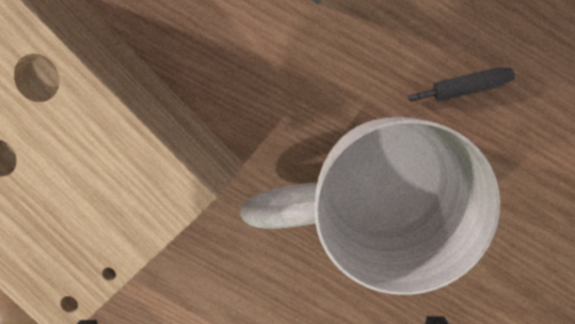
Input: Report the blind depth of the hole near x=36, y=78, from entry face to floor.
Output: 0.01 metres.
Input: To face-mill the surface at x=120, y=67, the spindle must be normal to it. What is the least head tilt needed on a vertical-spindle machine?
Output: 90 degrees.
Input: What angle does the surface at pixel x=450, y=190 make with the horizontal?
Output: 81 degrees.
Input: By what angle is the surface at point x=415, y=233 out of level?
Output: 80 degrees.
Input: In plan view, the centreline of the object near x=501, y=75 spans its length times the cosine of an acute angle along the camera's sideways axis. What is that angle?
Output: 14 degrees.
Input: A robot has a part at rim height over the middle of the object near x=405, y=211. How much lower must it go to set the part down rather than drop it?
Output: 0.06 metres.
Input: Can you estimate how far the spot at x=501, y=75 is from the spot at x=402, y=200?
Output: 0.08 metres.
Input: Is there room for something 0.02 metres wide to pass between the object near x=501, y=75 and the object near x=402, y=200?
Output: No.
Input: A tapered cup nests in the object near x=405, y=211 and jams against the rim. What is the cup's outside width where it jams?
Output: 0.07 metres.
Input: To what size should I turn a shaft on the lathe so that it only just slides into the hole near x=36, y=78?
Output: 0.02 metres.
